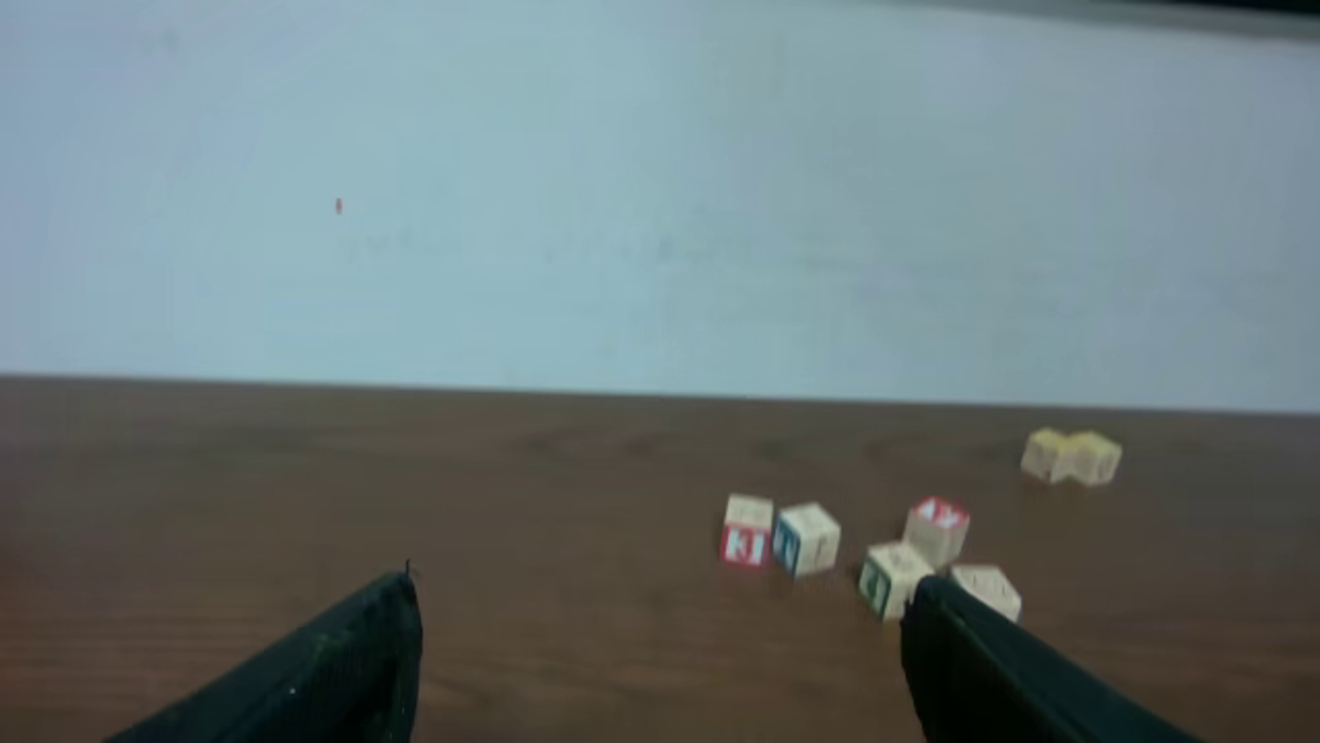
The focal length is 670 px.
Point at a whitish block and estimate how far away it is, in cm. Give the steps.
Location: (896, 568)
Opposite edges: (870, 605), (910, 545)
Span in the image = √((910 − 870)² + (605 − 545)²) = 72 px
True span ≈ 4.3 cm
Distance = focal length × true span / span in the image = 670 × 4.3 / 72 = 40.0 cm
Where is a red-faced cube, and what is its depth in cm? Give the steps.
Location: (749, 514)
Opposite edges: (741, 564), (753, 497)
Span in the image = √((753 − 741)² + (564 − 497)²) = 68 px
True span ≈ 4.3 cm
Distance = focal length × true span / span in the image = 670 × 4.3 / 68 = 42.4 cm
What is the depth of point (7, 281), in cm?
56.1
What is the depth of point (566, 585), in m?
0.403
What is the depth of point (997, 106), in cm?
56.2
